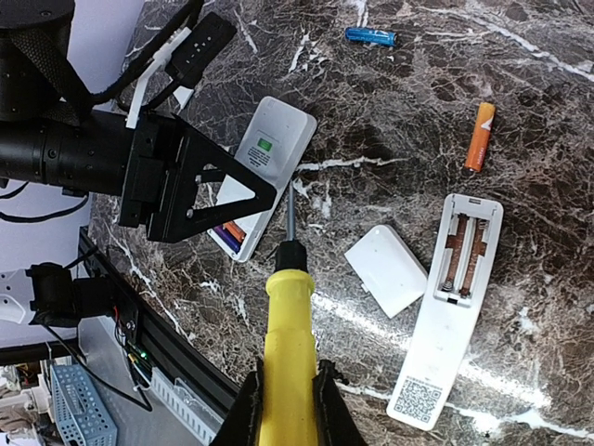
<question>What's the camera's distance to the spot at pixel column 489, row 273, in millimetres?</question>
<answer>Roughly 149 millimetres.</answer>
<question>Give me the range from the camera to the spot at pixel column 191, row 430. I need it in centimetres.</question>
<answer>Somewhere near 33.2 centimetres.</answer>
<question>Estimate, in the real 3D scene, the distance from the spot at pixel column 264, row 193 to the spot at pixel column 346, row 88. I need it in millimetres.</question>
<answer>That's roughly 103 millimetres.</answer>
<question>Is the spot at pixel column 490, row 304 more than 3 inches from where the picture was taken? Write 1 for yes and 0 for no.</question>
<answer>1</answer>
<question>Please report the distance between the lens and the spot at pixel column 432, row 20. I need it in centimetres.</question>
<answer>Close to 18.2 centimetres.</answer>
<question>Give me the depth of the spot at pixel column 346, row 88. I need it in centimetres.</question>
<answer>Depth: 22.4 centimetres.</answer>
